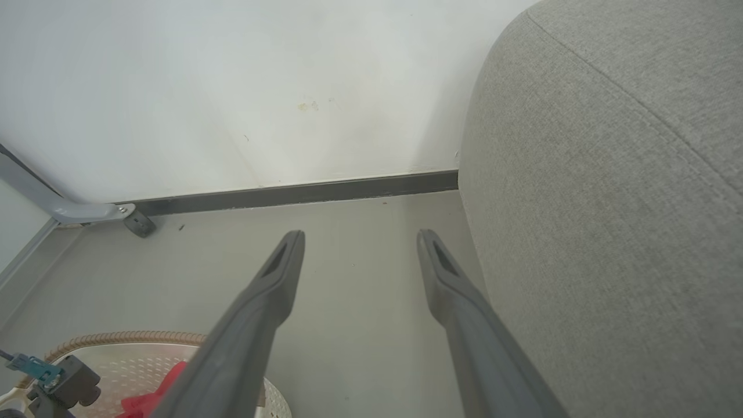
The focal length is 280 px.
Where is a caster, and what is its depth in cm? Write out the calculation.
Location: (139, 224)
Edges: (130, 215), (150, 234)
Apparent size = √((150 − 130)² + (234 − 215)²) = 28 px
Actual size ≈ 5.7 cm
Distance = focal length × actual size / apparent size = 280 × 5.7 / 28 = 57.0 cm
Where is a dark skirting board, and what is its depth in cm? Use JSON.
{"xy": [289, 195], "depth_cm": 59.8}
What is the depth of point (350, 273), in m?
0.490
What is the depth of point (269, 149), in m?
0.518
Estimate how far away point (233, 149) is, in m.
0.523
